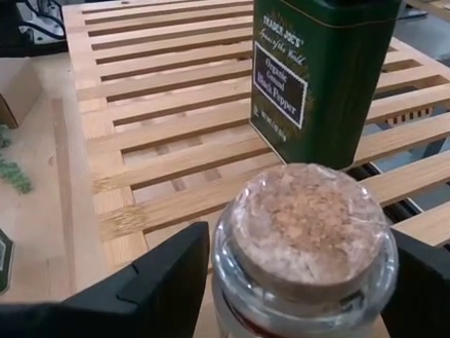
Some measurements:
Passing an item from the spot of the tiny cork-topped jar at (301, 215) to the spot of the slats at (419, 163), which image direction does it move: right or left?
right
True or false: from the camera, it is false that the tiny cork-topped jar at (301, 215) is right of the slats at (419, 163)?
true
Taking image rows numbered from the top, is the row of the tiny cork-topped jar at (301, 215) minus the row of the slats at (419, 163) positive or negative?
positive
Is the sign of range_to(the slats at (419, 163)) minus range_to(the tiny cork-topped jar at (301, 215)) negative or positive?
positive
